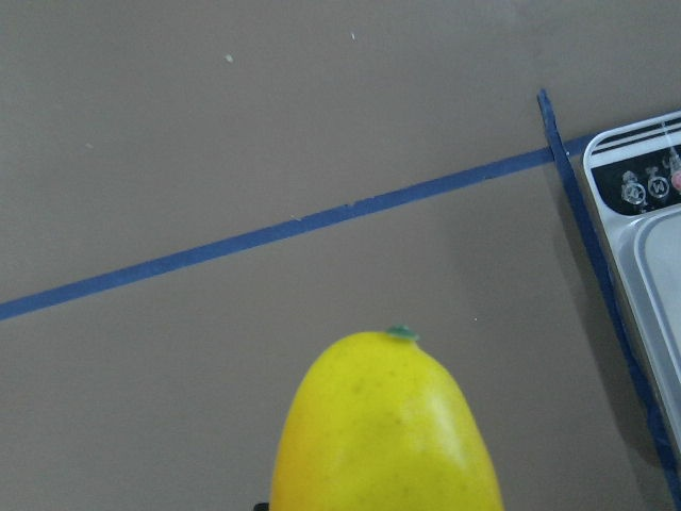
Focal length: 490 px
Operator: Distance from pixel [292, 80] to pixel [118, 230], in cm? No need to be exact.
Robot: approx. 14 cm
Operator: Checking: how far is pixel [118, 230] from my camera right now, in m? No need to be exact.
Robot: approx. 0.30 m
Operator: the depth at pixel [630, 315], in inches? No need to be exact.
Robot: approx. 11 in
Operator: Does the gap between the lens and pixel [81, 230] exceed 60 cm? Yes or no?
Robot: no
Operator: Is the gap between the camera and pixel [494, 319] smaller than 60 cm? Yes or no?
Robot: yes
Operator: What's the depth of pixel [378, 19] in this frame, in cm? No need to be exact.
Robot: approx. 32 cm
